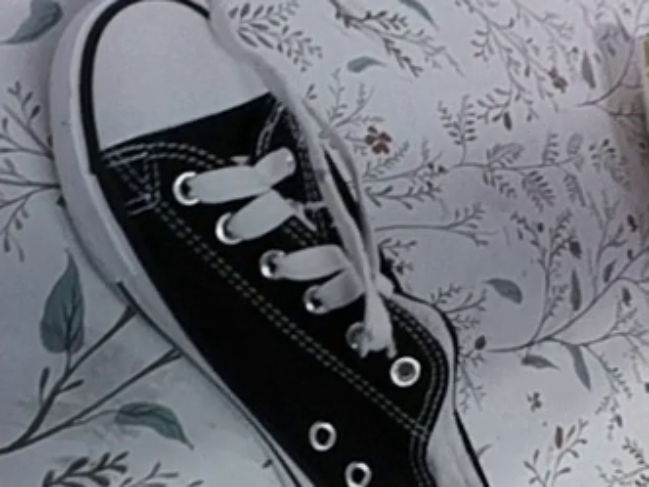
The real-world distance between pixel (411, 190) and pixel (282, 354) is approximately 12.7 cm.
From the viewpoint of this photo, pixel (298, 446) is 19.0 cm away.
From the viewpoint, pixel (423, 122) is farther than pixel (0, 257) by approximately 12.6 cm.
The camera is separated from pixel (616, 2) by 51.3 cm.
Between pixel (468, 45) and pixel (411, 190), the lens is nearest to pixel (411, 190).
